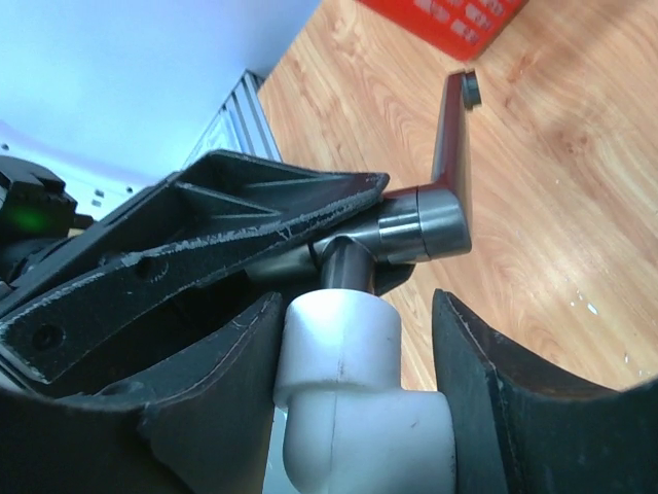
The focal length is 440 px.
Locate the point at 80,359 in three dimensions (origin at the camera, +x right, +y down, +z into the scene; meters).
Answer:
(-0.077, 0.035, 0.143)

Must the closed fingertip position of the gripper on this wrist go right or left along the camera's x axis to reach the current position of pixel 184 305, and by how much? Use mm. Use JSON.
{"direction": "left", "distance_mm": 59}

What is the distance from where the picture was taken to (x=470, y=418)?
3.23 inches

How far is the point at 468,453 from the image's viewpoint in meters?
0.084

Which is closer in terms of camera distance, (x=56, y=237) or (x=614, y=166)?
(x=56, y=237)

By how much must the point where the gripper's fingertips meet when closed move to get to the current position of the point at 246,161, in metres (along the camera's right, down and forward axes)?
(-0.037, -0.051, 0.029)

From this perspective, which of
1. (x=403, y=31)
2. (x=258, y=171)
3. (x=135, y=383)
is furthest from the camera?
(x=403, y=31)

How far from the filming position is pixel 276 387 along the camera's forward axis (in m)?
0.116

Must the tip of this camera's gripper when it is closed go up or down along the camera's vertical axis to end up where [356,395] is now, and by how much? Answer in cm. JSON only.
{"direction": "down", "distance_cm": 2.0}

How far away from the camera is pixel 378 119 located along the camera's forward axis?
48.1 cm

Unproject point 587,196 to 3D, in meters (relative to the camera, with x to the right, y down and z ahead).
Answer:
(0.189, -0.037, 0.309)

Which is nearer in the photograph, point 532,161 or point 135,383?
point 135,383

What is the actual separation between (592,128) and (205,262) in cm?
30.6

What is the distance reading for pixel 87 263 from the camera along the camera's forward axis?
145 millimetres

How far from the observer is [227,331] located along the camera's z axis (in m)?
0.104

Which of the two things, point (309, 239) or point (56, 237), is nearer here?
point (309, 239)

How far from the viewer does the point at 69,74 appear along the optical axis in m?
0.629

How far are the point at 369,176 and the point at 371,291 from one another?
1.58 inches

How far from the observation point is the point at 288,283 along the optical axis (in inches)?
6.48

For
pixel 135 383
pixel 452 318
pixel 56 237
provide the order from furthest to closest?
pixel 56 237, pixel 452 318, pixel 135 383

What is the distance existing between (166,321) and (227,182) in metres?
0.060

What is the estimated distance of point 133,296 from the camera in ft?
0.452

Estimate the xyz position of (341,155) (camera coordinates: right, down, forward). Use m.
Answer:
(0.016, -0.106, 0.516)

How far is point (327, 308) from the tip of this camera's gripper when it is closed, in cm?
2.7

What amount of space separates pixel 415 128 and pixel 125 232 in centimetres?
34.5

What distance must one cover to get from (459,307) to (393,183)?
34.3 cm
